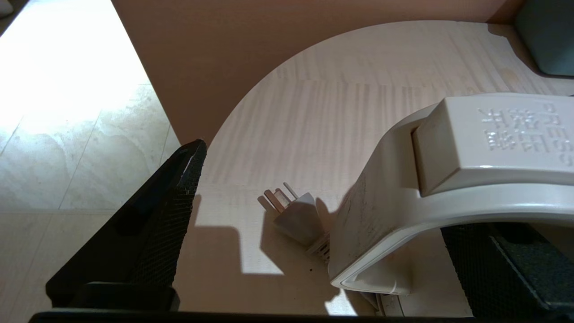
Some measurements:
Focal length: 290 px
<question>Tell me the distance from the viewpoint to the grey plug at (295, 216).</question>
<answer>212 millimeters</answer>
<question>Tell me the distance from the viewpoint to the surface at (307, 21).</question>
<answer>405 millimeters</answer>
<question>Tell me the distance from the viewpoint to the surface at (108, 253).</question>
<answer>71 millimeters</answer>
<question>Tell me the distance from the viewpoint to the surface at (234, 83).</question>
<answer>510 millimeters</answer>
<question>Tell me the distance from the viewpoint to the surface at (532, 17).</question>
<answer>355 millimeters</answer>
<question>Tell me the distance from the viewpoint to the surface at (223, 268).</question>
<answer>216 millimeters</answer>
